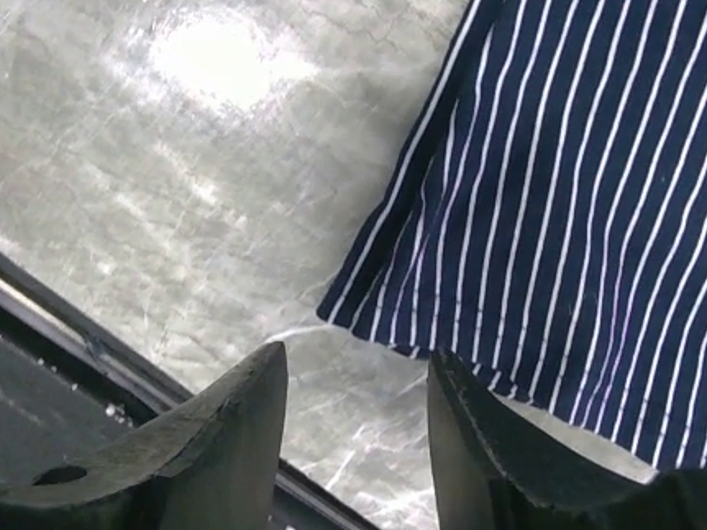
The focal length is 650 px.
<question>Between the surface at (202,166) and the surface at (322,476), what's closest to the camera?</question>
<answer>The surface at (202,166).</answer>
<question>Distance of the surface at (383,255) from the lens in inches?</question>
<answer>About 6.9 inches.</answer>
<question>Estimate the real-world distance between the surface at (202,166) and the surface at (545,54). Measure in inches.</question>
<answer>About 3.5 inches.</answer>
